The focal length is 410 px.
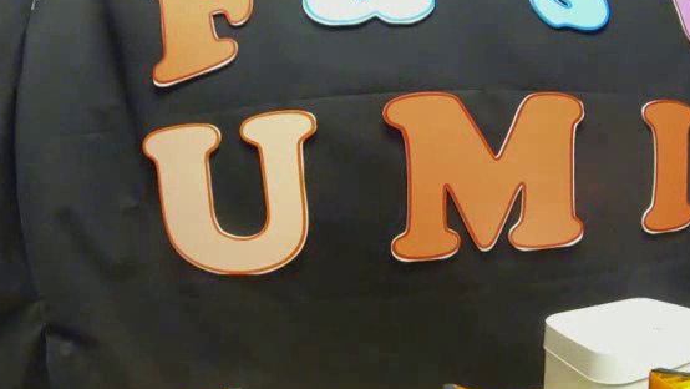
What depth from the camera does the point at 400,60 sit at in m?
0.483

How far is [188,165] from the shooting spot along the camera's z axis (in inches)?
19.61

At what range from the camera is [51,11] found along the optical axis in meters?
0.519

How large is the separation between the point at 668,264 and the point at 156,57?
84.7 cm

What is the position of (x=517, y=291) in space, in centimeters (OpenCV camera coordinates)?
(23.1, 14.2, 48.0)

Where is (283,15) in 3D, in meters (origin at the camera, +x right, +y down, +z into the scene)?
(-0.082, -0.279, 0.492)

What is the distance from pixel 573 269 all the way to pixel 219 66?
574 mm

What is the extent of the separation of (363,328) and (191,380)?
28.0 cm

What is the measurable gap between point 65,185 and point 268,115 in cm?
34.4

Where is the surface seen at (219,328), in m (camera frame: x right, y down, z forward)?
(-0.173, 0.208, 0.501)

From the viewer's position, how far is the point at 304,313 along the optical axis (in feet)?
1.621

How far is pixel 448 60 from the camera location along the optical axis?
480 mm

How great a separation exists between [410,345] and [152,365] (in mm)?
386

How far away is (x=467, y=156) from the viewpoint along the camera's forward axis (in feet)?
1.558

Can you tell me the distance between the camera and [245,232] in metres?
0.495

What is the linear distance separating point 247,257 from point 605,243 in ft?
1.623

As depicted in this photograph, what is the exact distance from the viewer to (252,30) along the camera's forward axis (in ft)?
1.620

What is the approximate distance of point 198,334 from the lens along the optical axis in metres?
0.503
